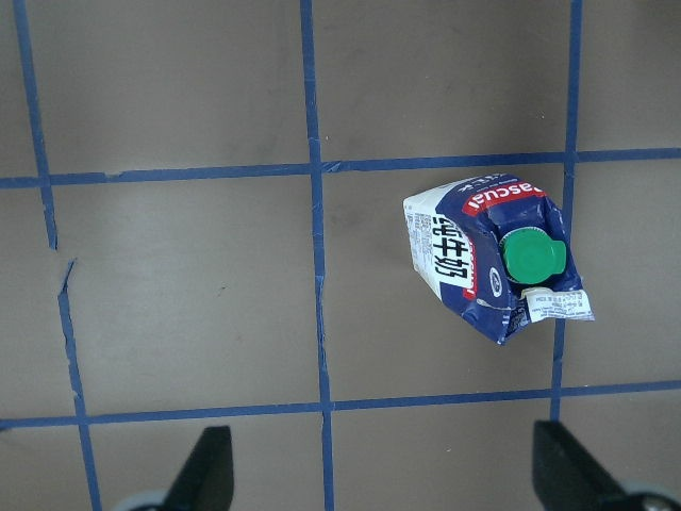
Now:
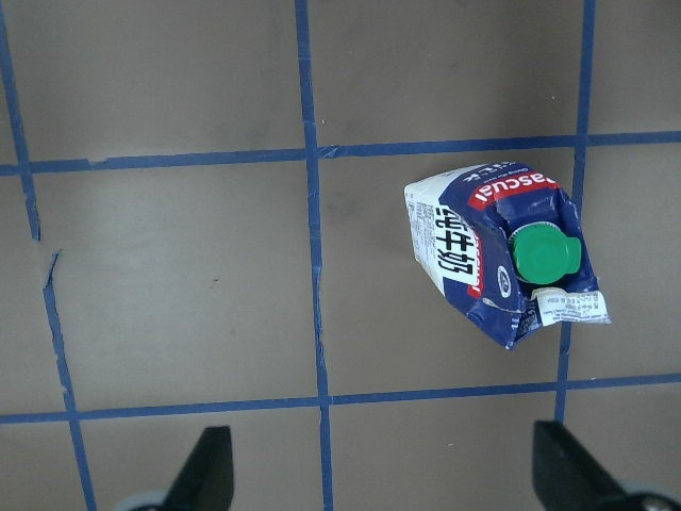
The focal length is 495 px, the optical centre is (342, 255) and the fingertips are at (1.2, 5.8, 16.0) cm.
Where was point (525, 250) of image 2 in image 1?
[515, 253]
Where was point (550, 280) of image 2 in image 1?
[538, 280]
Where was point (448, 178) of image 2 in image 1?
[444, 189]
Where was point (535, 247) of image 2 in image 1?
[524, 250]
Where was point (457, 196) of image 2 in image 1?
[452, 205]
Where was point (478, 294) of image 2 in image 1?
[472, 296]
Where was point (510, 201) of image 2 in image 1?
[500, 208]
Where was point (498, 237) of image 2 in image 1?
[490, 241]
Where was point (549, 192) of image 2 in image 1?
[536, 200]
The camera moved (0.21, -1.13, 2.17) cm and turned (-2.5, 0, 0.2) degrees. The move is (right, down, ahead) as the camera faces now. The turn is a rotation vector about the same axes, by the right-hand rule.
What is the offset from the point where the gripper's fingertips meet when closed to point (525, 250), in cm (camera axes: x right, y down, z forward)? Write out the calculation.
Same point in image 1: (515, 253)
Lens distortion: small
Without the rotation = (515, 253) rotated by (2.5, 0, -0.2) degrees = (515, 231)
Disparity in y = 231 - 250 = -19 px
Pixels from centre = 231 - 255 = -24 px
Depth = (focal length * move down - pixels from centre * move ahead) / disparity = (495 * (-1.13) - (-24) * 2.17) / (-19) = (-559.35 - (-52.08)) / (-19) = -507.27 / (-19) = 26.7 cm
Right of the camera = (x - centre x) * depth / focal length = (525 - 342) * 26.7 / 495 = 9.9 cm
Down from the camera = (y - centre y) * depth / focal length = (250 - 255) * 26.7 / 495 = -0.3 cm
Offset = (right, down, depth) - fingertips = (9.9, -0.3, 26.7) - (1.2, 5.8, 16.0) = (8.7, -6.1, 10.7) cm
Is that point where the fingertips would close? no
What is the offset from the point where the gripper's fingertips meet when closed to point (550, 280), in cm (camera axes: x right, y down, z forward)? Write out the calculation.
Same point in image 1: (538, 280)
Lens distortion: small
Without the rotation = (538, 280) rotated by (2.5, 0, -0.2) degrees = (538, 258)
Disparity in y = 258 - 280 = -22 px
Pixels from centre = 258 - 255 = 3 px
Depth = (focal length * move down - pixels from centre * move ahead) / disparity = (495 * (-1.13) - 3 * 2.17) / (-22) = (-559.35 - 6.51) / (-22) = -565.86 / (-22) = 25.7 cm
Right of the camera = (x - centre x) * depth / focal length = (550 - 342) * 25.7 / 495 = 10.8 cm
Down from the camera = (y - centre y) * depth / focal length = (280 - 255) * 25.7 / 495 = 1.3 cm
Offset = (right, down, depth) - fingertips = (10.8, 1.3, 25.7) - (1.2, 5.8, 16.0) = (9.6, -4.5, 9.7) cm
Is that point where the fingertips would close? no
